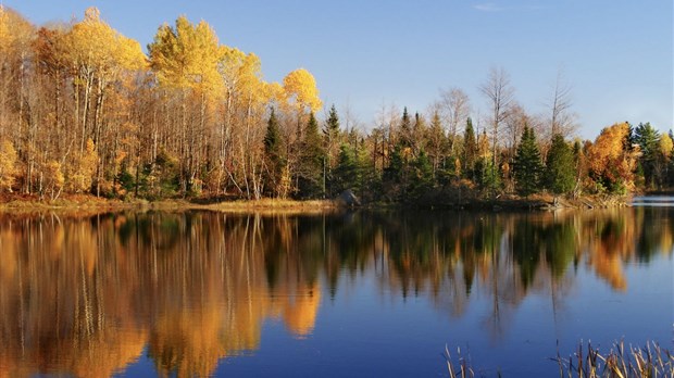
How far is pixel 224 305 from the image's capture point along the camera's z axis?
12.5 m

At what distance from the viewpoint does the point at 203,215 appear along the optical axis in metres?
39.0

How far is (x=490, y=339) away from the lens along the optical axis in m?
10.2

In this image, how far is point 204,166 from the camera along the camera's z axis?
170ft

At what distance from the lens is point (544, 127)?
66188 mm

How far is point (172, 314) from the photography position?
11.7m

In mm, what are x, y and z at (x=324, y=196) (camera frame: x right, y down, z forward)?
(-1114, 629, 51250)

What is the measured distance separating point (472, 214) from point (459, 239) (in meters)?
16.9

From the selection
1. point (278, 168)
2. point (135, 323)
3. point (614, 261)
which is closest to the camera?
point (135, 323)

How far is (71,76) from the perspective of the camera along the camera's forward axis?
158ft

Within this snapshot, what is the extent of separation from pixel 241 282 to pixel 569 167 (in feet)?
123

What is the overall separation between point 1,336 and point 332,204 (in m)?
40.0

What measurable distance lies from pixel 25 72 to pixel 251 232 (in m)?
29.0

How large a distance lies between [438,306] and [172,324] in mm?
5605

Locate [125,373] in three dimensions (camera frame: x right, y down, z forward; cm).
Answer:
(-310, 270, 843)

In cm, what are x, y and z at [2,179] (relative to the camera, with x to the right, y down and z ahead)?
(-2359, -65, 4059)

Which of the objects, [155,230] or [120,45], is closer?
[155,230]

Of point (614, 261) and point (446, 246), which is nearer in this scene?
point (614, 261)

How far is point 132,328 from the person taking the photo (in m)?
10.7

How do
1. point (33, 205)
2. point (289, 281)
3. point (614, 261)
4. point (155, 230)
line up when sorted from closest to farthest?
point (289, 281)
point (614, 261)
point (155, 230)
point (33, 205)

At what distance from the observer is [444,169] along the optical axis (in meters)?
50.1

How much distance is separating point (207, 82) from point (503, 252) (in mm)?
35793

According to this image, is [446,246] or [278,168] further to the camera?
[278,168]
